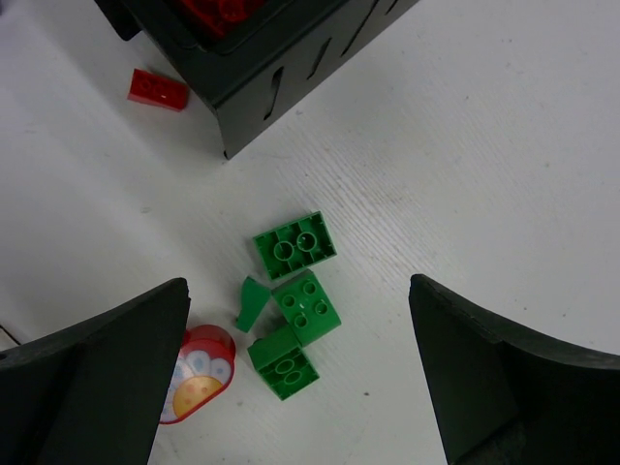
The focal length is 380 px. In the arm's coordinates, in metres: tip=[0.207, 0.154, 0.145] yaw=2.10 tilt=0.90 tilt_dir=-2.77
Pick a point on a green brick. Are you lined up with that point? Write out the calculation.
Green brick: pixel (292, 247)
Going straight down, the gripper lands at: (275, 267)
Gap right in the picture ≈ 0.011 m
Gap up in the picture ≈ 0.013 m
Picture right, in the arm's axes = (cos(yaw), sin(yaw)) = (cos(2.10), sin(2.10)) = (-0.505, 0.863)
Picture up, in the arm's axes = (-sin(yaw), cos(yaw)) = (-0.863, -0.505)
Move = gap right × picture right + gap up × picture up = 0.011 × (-0.505, 0.863) + 0.013 × (-0.863, -0.505) = (-0.017, 0.003) m
New position = tip + move = (0.207, 0.154) + (-0.017, 0.003) = (0.190, 0.157) m
Length of the move = √((-0.017)² + 0.003²) = 0.017 m
Lined up (within 0.02 m)? 0.017 < 0.02, so yes
